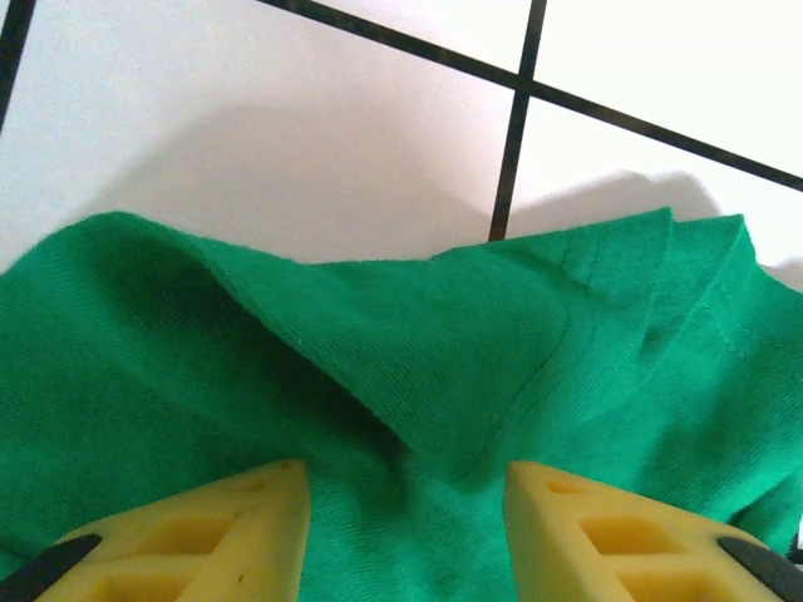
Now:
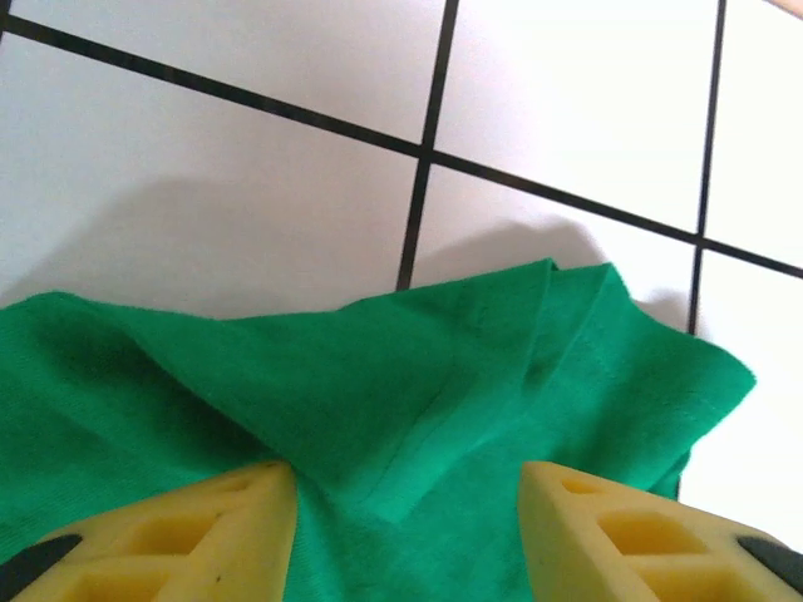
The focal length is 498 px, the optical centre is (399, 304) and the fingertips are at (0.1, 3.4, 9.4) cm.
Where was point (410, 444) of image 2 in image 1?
[514, 415]
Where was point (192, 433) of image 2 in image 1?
[266, 392]
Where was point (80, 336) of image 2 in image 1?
[145, 269]
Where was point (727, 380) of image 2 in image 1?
out of view
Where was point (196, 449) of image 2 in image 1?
[268, 412]
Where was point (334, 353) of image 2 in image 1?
[436, 301]
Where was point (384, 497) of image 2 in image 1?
[480, 475]
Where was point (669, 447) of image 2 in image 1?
out of view
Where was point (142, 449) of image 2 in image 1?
[208, 410]
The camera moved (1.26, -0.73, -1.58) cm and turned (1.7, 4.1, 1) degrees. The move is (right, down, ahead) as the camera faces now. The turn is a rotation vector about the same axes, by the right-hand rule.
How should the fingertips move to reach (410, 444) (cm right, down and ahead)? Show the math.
Match in image 1: (514, 415)
Lens distortion: small
Without the rotation = (514, 415) rotated by (-1.7, -4.1, -1) degrees = (480, 427)
Disparity in x = 480 - 410 = 70 px
Pixels from centre = 480 - 399 = 81 px
Depth = (focal length * move right - pixels from centre * move ahead) / disparity = (498 * 1.26 - 81 * (-1.58)) / 70 = (627.48 - (-127.98)) / 70 = 755.46 / 70 = 10.8 cm
Right of the camera = (x - centre x) * depth / focal length = (410 - 399) * 10.8 / 498 = 0.2 cm
Down from the camera = (y - centre y) * depth / focal length = (444 - 304) * 10.8 / 498 = 3.0 cm
Offset = (right, down, depth) - fingertips = (0.2, 3.0, 10.8) - (0.1, 3.4, 9.4) = (0.1, -0.4, 1.4) cm
If I closed now, would that point be between the fingertips? maybe
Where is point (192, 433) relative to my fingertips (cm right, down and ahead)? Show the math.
Match in image 1: (266, 392)
Lens distortion: small
Without the rotation = (266, 392) rotated by (-1.7, -4.1, -1) degrees = (228, 412)
Disparity in x = 228 - 192 = 36 px
Pixels from centre = 228 - 399 = -171 px
Depth = (focal length * move right - pixels from centre * move ahead) / disparity = (498 * 1.26 - (-171) * (-1.58)) / 36 = (627.48 - 270.18) / 36 = 357.3 / 36 = 9.9 cm
Right of the camera = (x - centre x) * depth / focal length = (192 - 399) * 9.9 / 498 = -4.1 cm
Down from the camera = (y - centre y) * depth / focal length = (433 - 304) * 9.9 / 498 = 2.6 cm
Offset = (right, down, depth) - fingertips = (-4.1, 2.6, 9.9) - (0.1, 3.4, 9.4) = (-4.2, -0.8, 0.5) cm
If I closed now, would that point be between the fingertips? maybe
